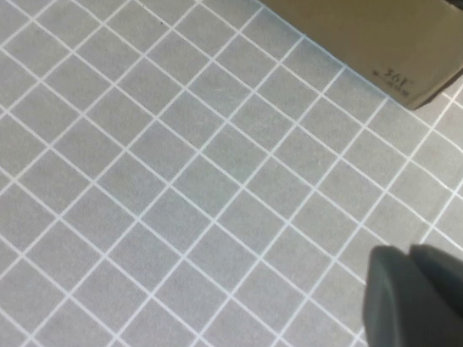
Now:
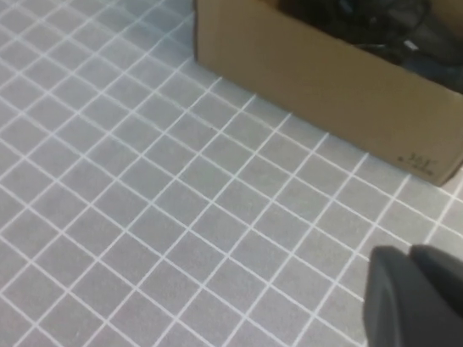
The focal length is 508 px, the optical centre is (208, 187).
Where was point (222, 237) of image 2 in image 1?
[165, 161]
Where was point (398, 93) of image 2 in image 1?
[391, 3]
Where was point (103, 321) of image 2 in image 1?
[19, 255]
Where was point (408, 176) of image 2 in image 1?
[385, 101]
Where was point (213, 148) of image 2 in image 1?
[162, 50]
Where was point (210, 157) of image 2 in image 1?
[158, 61]
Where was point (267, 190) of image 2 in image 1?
[222, 108]
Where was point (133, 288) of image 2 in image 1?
[55, 216]
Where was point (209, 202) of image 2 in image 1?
[152, 118]
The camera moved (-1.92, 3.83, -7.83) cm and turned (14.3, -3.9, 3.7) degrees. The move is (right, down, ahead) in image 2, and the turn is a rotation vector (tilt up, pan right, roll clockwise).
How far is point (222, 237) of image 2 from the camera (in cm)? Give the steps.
Match in image 1: (165, 161)
Lens distortion: small
Without the rotation = (165, 161) rotated by (-14.3, 3.9, -3.7) degrees = (202, 291)
Disparity in y = 291 - 237 = 54 px
Pixels from centre = 291 - 187 = 104 px
Depth = (focal length * move down - pixels from centre * move ahead) / disparity = (508 * 3.83 - 104 * (-7.83)) / 54 = (1945.64 - (-814.32)) / 54 = 2759.96 / 54 = 51.1 cm
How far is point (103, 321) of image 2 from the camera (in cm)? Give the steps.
Match in image 1: (19, 255)
Lens distortion: small
Without the rotation = (19, 255) rotated by (-14.3, 3.9, -3.7) degrees = (55, 400)
Disparity in y = 400 - 321 = 79 px
Pixels from centre = 400 - 187 = 213 px
Depth = (focal length * move down - pixels from centre * move ahead) / disparity = (508 * 3.83 - 213 * (-7.83)) / 79 = (1945.64 - (-1667.79)) / 79 = 3613.43 / 79 = 45.7 cm
